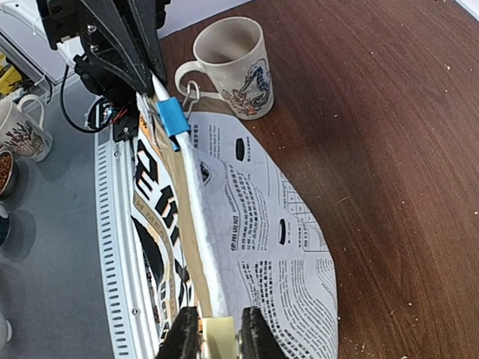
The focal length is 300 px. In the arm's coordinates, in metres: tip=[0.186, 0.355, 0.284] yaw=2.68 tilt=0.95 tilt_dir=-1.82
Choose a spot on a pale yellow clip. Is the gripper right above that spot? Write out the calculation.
Pale yellow clip: pixel (218, 335)
Where the gripper would land: (220, 319)
Error right in the picture: about 0.000 m
Error up in the picture: about -0.006 m
Picture right, in the arm's axes = (cos(yaw), sin(yaw)) = (cos(2.68), sin(2.68)) = (-0.895, 0.445)
Picture up, in the arm's axes = (-sin(yaw), cos(yaw)) = (-0.445, -0.895)
Move = error right * picture right + error up * picture up = 0.000 * (-0.895, 0.445) + (-0.006) * (-0.445, -0.895) = (0.003, 0.005) m
New position = tip + move = (0.186, 0.355) + (0.003, 0.005) = (0.189, 0.360) m
Length of the move = sqrt(0.003^2 + 0.005^2) = 0.006 m
Lined up (within 0.02 m)? 0.006 < 0.02, so yes
